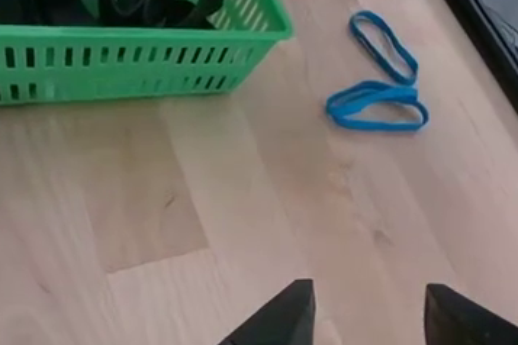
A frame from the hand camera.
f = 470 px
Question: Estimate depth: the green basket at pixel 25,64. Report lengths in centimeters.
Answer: about 19.0 centimeters

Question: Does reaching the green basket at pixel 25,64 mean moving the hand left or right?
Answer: left

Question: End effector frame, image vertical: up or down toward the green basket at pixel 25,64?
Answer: up

